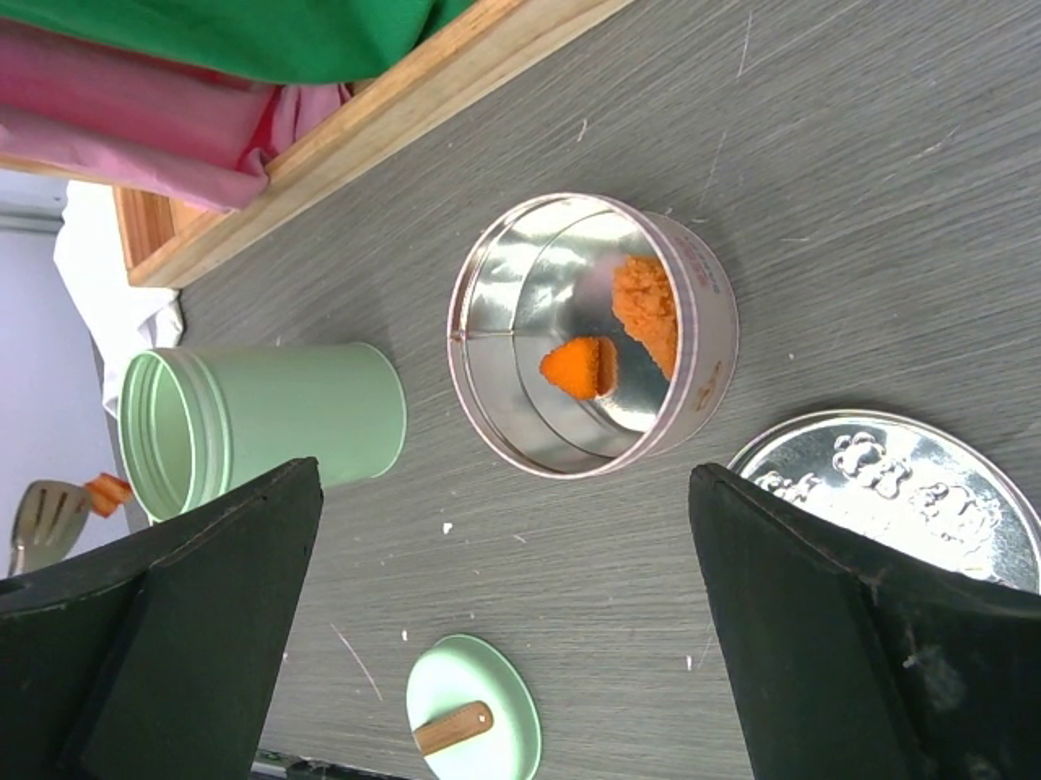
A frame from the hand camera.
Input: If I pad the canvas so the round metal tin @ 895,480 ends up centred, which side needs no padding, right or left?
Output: left
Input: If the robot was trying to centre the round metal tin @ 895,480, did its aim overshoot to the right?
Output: no
